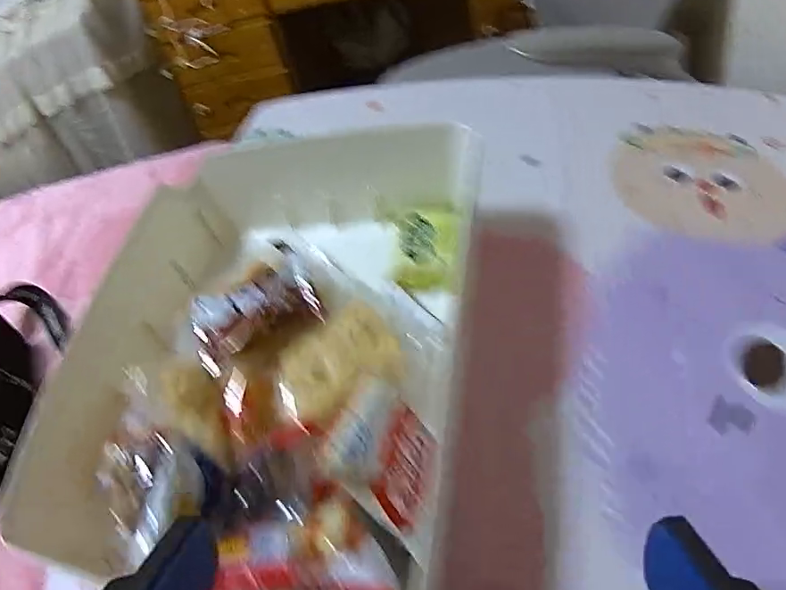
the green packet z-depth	0.382 m
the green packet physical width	0.043 m
